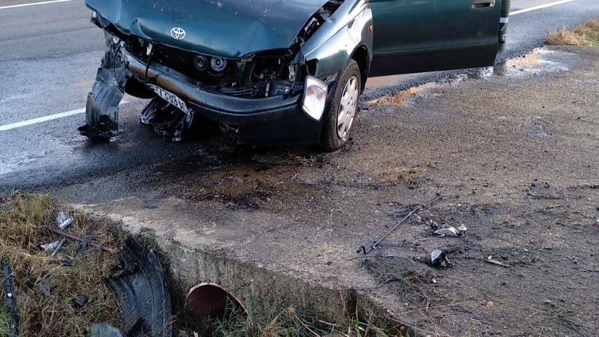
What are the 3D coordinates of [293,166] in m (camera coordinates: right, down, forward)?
(-0.04, -0.01, 4.96)

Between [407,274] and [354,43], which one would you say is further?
[354,43]

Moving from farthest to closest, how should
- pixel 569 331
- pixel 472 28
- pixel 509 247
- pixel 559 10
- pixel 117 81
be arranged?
pixel 559 10 > pixel 472 28 > pixel 117 81 > pixel 509 247 > pixel 569 331

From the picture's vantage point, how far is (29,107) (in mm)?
6354

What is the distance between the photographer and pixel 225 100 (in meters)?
4.36

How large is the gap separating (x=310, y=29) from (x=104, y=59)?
1458 millimetres

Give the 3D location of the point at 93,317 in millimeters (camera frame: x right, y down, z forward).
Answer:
(-1020, 739, 3812)

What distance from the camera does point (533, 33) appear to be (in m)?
9.72

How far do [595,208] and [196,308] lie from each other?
2.27 m

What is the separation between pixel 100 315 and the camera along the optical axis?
3.82 m

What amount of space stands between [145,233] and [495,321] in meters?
1.82

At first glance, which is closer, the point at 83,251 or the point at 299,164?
the point at 83,251

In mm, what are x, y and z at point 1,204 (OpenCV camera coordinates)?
(-1735, 205, 4455)

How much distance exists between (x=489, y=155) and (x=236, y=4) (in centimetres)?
205

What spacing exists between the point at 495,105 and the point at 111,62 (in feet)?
10.9

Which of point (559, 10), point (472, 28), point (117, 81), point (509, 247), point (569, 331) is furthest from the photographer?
point (559, 10)

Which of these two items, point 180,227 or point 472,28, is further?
point 472,28

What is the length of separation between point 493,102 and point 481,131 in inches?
37.7

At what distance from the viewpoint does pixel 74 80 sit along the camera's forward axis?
7.25 m

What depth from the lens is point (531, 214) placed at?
414 centimetres

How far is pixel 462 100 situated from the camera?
22.1 ft

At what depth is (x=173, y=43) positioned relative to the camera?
4356 millimetres

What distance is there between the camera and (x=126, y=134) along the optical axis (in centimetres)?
573
